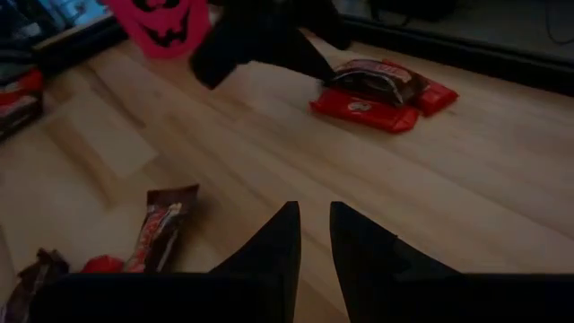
tcp to the dark brown candy bar seen at (x=381, y=82) along the approach axis, how far
Reply in plain English.
Roughly 16.1 cm.
Please state the horizontal and vertical adjustment that aligns the gripper's axis with the hot pink bucket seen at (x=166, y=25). Reply in plain English.
You'd go 17.3 cm left and 9.2 cm up.
Along the gripper's axis, how far is the hot pink bucket ahead of the jaws? Reply in plain English.
32.2 cm in the pointing direction.
State the up/down offset of the dark brown candy bar seen at (x=381, y=82) from the gripper's pointing line in the end effector's frame. Reply in plain English.
Go 3.4 cm up.
Compute the lateral displacement of the dark brown candy bar seen at (x=381, y=82) from the center of the fingertips. Reply in plain English.
6.7 cm right to line up with the dark brown candy bar seen at (x=381, y=82).
